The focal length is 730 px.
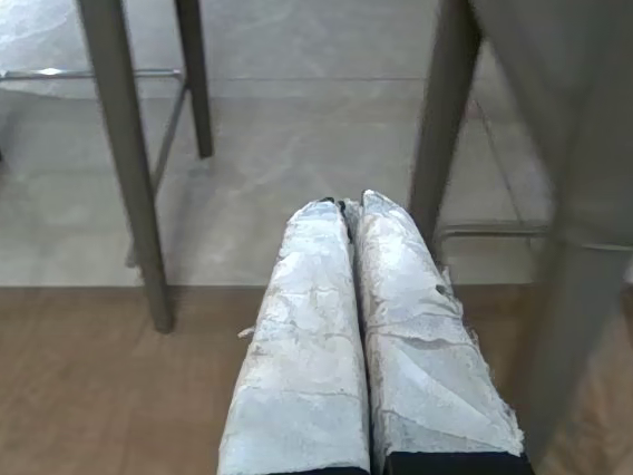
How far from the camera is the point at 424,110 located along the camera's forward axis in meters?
0.80

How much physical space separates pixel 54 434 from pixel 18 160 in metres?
0.62

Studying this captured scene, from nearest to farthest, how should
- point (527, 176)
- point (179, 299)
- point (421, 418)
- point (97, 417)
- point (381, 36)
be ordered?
point (421, 418) → point (97, 417) → point (179, 299) → point (527, 176) → point (381, 36)

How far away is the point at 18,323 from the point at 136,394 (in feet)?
0.74

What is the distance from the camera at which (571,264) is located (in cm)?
39.6

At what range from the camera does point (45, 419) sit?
0.91m

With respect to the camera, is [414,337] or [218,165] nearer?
[414,337]

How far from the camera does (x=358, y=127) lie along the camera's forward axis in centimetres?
142.5

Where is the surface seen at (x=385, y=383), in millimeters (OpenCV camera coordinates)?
(9, 19, 95)

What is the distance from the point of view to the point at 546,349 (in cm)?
44.1

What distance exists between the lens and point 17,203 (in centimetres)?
123.0

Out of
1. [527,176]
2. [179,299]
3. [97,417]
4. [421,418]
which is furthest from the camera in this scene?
[527,176]

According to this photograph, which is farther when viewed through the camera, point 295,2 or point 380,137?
point 295,2

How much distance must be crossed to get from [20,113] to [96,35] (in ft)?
2.60

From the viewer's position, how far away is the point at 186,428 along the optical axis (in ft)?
2.99

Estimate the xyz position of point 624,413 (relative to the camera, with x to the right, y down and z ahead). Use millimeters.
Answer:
(398, 228, 945)

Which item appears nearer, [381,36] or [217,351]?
[217,351]

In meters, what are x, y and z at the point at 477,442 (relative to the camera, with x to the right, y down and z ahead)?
(0.019, 0.025, 0.087)

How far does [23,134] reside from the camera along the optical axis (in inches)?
54.49

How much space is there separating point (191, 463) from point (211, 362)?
155 mm

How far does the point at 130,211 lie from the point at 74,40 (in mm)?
970

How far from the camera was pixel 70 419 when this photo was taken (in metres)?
0.91

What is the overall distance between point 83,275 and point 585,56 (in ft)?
2.84
